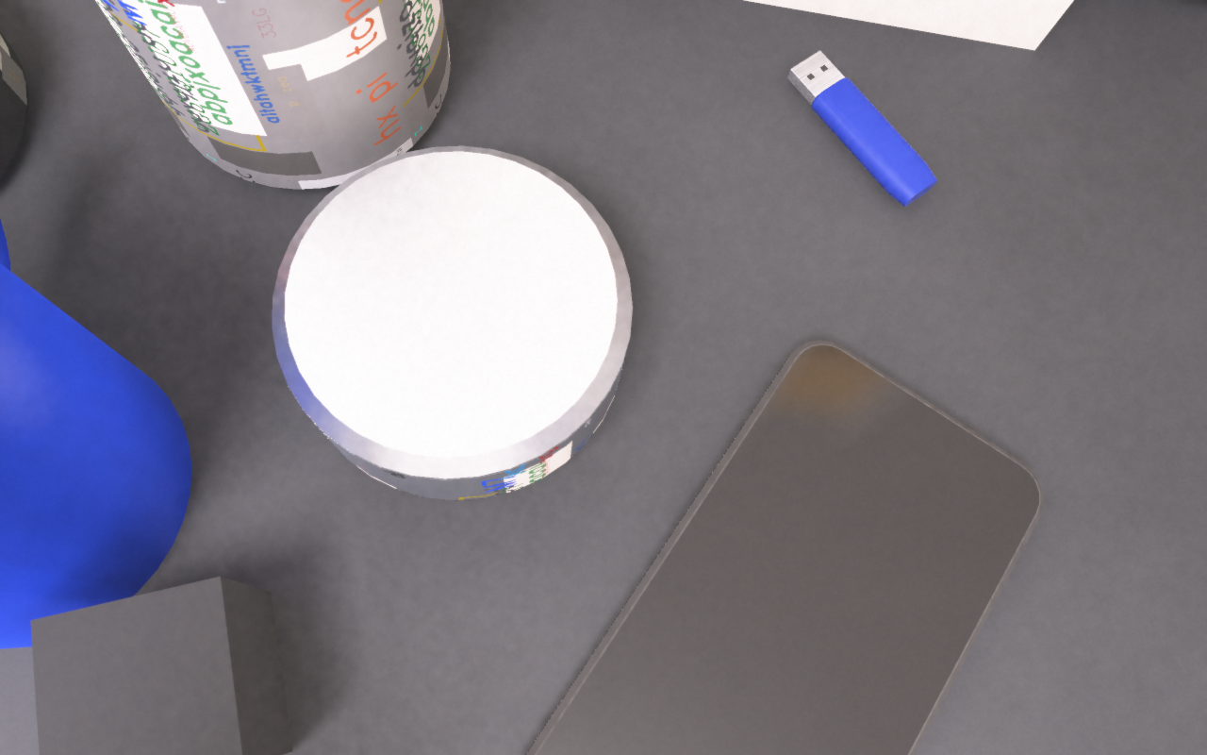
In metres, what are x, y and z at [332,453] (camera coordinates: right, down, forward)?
(-0.070, 0.020, 0.241)

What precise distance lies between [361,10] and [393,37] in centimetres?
1.6

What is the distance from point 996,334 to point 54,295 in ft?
0.844

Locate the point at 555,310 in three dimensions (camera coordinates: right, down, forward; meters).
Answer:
(-0.011, -0.016, 0.219)

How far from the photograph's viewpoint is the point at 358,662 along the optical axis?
0.740 ft

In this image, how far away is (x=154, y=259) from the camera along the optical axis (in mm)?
254

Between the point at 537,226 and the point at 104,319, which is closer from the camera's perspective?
the point at 537,226

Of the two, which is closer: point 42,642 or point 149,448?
point 42,642

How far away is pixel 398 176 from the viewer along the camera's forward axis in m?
0.227

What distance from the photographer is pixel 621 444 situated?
24.6cm

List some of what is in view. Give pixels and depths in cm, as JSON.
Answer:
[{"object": "can", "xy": [454, 321], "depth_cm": 21.7}]

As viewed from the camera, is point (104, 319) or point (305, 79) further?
point (104, 319)

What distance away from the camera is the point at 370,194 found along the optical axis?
22.5 centimetres

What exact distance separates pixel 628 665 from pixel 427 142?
0.155m

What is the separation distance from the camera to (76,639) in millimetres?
188

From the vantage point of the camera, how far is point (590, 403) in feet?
0.706

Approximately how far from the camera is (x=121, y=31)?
21.0 centimetres

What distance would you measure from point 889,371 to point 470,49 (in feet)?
0.508
